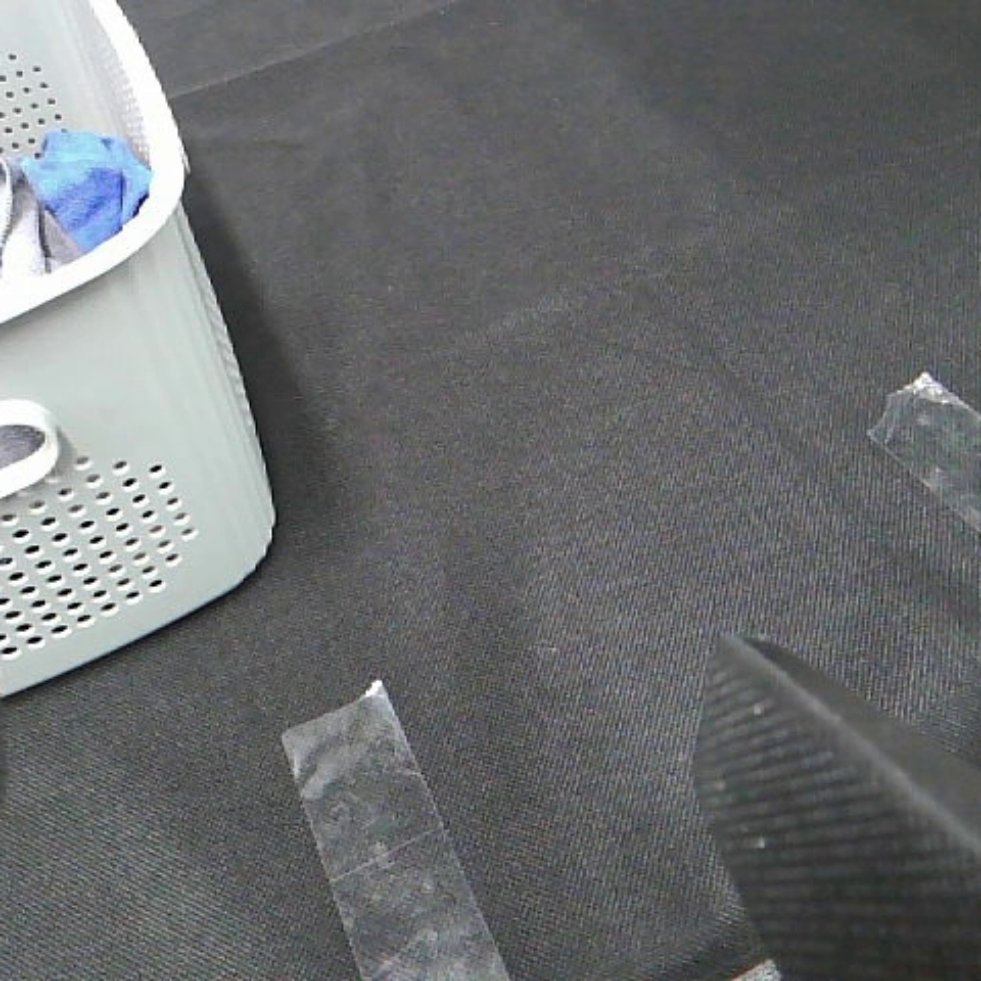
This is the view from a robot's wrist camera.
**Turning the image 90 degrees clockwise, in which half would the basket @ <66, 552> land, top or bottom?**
top

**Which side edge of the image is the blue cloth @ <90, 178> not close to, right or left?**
right

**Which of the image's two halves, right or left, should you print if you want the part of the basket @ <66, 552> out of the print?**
right

